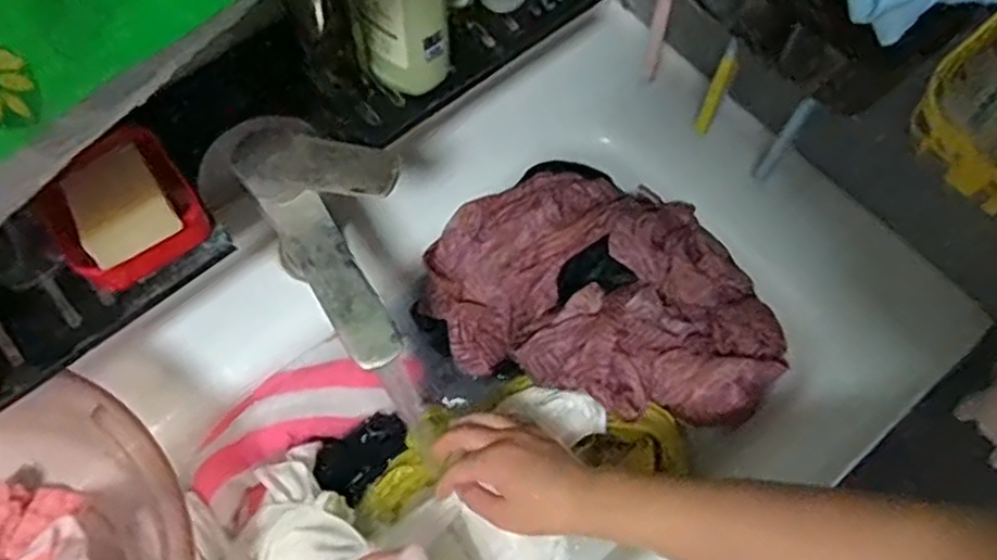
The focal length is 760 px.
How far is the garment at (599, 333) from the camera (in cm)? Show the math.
Endpoints: (426, 250), (786, 347)
Physical span ≈ 33.5 cm
Span in the image = sqrt((786 - 426)^2 + (347 - 250)^2) = 373 px
Depth = focal length * physical span / span in the image = 760 * 33.5 / 373 = 68.3 cm
